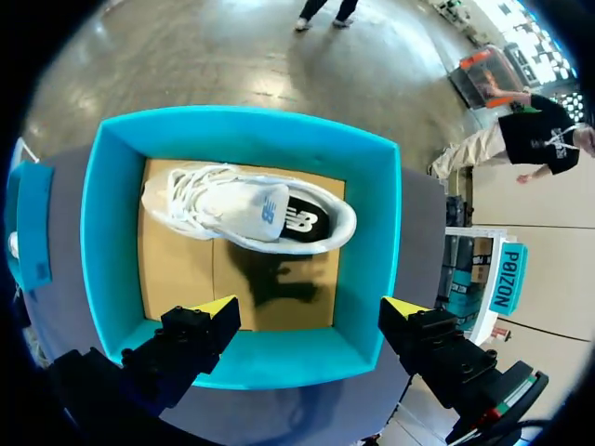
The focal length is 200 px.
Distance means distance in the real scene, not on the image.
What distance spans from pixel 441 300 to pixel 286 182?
4.660 ft

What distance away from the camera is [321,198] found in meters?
0.241

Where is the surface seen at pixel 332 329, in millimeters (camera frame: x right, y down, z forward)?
(40, 184, 322)

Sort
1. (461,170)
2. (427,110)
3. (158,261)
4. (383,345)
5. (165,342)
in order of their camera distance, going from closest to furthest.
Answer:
(165,342)
(158,261)
(383,345)
(427,110)
(461,170)

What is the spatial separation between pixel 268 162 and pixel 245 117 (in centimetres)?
11.0

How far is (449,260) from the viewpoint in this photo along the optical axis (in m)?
1.089

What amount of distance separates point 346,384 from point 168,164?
585 millimetres

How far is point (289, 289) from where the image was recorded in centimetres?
30.9

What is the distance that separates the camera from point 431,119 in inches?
58.43

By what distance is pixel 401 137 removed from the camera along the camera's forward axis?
1.336 m

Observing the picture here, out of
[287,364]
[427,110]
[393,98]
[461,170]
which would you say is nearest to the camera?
[287,364]

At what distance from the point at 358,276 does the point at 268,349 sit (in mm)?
173

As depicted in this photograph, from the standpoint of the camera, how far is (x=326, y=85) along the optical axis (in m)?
1.129

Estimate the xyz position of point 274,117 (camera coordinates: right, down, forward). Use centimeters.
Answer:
(-3.5, -10.8, 16.6)

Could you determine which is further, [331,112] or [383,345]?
[331,112]

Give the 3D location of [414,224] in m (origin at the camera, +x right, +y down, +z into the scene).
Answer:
(0.232, -0.009, 0.395)

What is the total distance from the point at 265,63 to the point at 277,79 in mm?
193

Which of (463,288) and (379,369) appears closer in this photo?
(379,369)

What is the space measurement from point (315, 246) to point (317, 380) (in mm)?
169

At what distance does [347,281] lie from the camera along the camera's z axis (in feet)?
0.989

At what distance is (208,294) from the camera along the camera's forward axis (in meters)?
0.269

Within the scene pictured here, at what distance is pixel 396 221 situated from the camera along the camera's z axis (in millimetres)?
206
